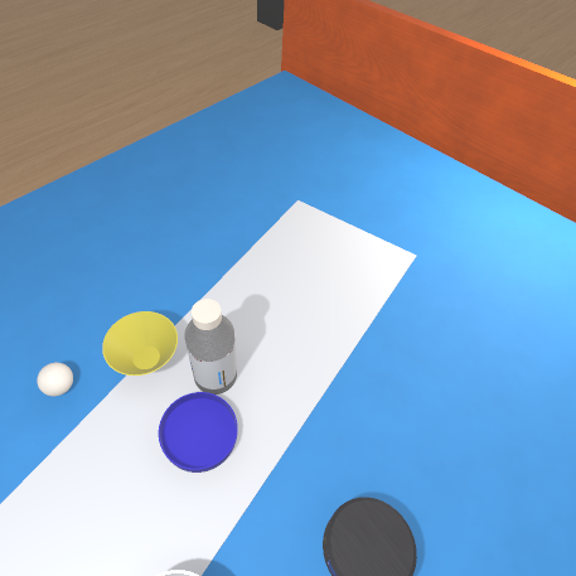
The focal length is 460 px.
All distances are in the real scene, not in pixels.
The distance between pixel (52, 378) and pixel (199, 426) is 180 mm.
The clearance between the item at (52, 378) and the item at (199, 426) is 121 mm.
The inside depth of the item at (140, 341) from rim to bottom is 38 mm.
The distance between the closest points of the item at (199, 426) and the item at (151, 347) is 42 mm.
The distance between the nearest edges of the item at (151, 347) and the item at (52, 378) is 47 mm.
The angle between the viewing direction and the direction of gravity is 38°.
